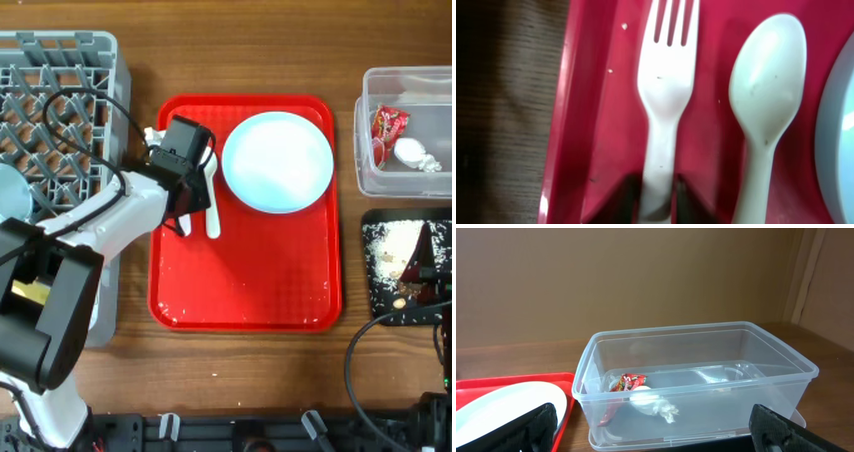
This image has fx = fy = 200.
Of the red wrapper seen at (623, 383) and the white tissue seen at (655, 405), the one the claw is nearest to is the white tissue.
